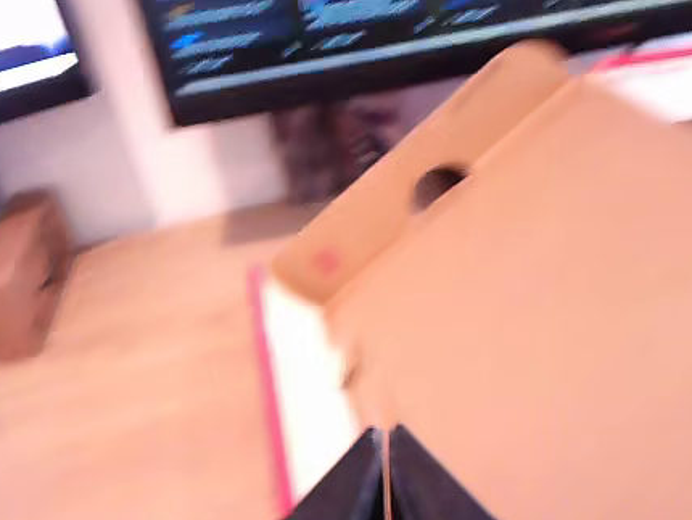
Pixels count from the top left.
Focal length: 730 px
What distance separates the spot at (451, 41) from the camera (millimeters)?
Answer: 442 mm.
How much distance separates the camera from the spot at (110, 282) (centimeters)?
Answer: 52.2 cm.
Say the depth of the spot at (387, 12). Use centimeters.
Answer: 43.2 cm.
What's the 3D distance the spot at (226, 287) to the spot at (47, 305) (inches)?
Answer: 4.5 in.
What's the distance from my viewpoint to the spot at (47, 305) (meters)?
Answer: 0.478 m.
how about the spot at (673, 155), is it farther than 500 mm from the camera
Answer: No.
